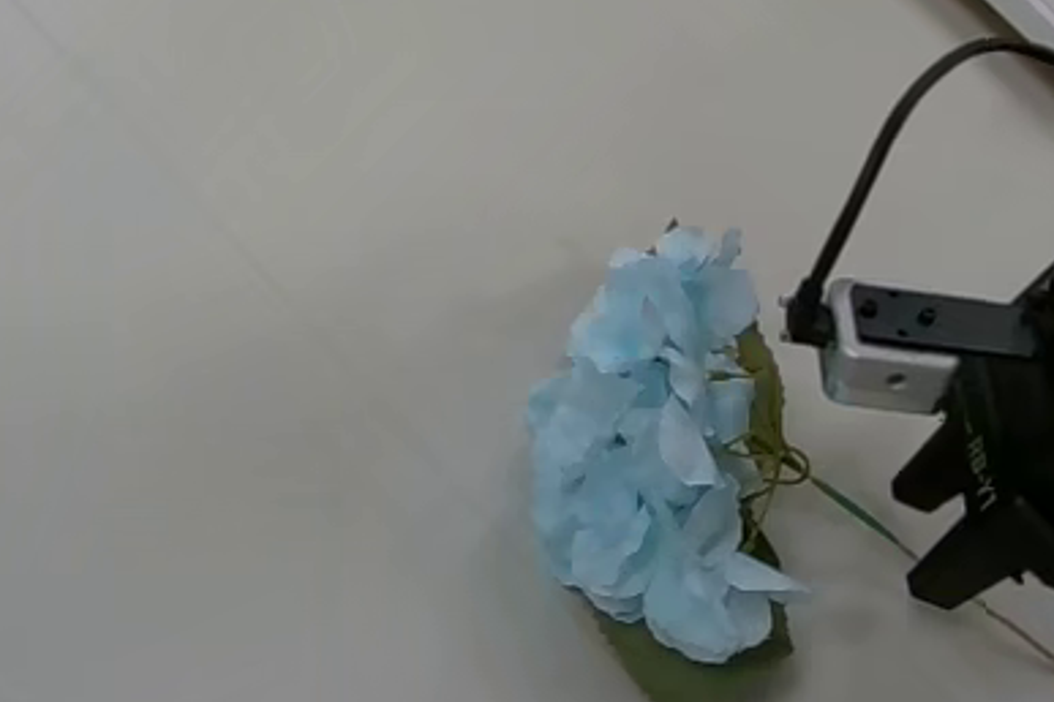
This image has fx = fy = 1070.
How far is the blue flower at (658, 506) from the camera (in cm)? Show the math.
Real size ≈ 13.8 cm
Opposite edges: (623, 253), (679, 649)
Apparent size = √((679 − 623)² + (649 − 253)²) = 400 px
Depth = focal length × real size / apparent size = 1070 × 13.8 / 400 = 36.9 cm
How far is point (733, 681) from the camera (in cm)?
39.4
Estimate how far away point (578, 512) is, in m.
0.373
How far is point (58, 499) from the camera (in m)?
0.353
